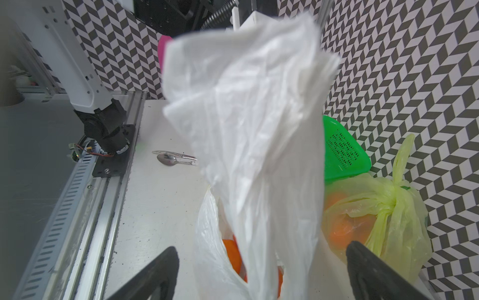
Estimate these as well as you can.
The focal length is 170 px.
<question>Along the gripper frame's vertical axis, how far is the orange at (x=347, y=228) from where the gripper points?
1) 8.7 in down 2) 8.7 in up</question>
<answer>1</answer>
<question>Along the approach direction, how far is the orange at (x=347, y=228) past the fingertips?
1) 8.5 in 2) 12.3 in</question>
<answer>1</answer>
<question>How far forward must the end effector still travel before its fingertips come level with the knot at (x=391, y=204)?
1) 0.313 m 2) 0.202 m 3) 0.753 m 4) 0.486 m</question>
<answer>2</answer>
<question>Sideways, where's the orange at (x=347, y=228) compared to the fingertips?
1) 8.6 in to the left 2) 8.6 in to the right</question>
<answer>2</answer>
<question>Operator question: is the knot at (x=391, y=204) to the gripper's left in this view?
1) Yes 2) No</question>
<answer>2</answer>
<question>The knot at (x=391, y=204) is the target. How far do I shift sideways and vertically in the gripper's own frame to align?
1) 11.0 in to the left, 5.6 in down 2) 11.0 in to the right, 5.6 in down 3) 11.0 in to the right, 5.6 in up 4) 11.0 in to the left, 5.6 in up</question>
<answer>2</answer>
